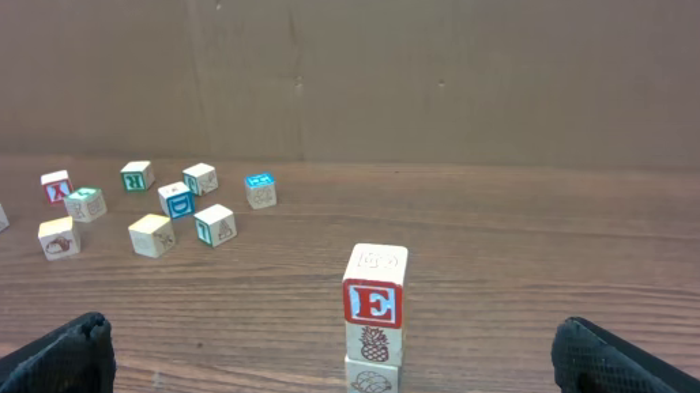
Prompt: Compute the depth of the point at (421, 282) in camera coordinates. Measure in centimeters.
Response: About 39.8 centimeters

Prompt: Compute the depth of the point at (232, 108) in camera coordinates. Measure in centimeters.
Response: About 64.2 centimeters

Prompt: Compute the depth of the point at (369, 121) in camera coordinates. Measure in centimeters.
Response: About 61.5 centimeters

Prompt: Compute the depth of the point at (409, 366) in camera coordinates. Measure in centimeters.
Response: About 31.7 centimeters

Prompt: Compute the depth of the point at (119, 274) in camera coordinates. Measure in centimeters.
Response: About 42.4 centimeters

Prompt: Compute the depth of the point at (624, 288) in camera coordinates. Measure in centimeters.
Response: About 37.9 centimeters

